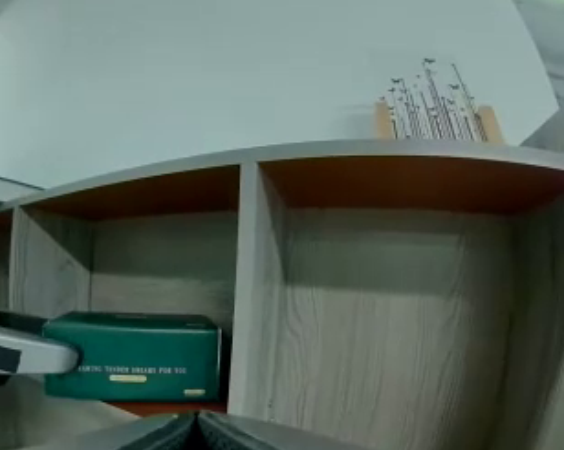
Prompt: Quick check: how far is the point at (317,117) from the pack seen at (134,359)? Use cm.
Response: 32.6

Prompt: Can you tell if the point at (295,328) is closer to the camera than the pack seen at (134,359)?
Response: No.

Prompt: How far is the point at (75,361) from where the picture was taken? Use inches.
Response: 6.1

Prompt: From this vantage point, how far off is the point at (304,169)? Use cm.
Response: 20.9

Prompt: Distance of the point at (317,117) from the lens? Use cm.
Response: 34.2

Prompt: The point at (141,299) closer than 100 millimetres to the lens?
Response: No.

